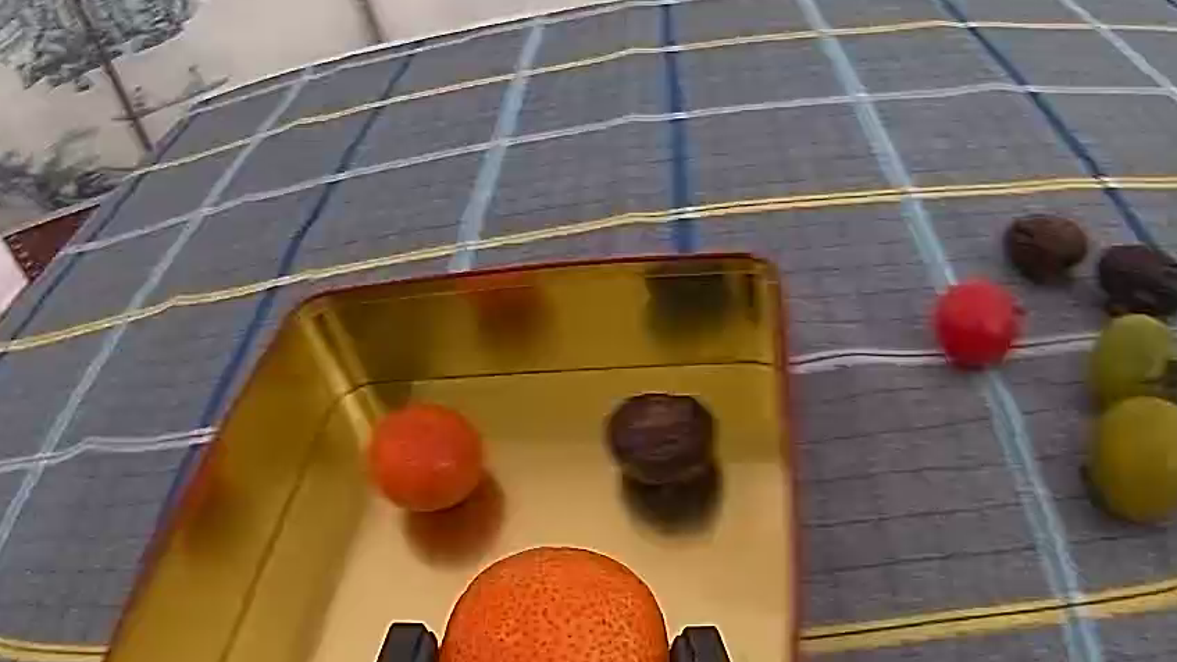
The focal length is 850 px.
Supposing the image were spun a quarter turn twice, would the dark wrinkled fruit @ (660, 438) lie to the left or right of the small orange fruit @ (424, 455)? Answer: Left
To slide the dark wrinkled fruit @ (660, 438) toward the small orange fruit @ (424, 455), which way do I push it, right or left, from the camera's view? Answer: Left
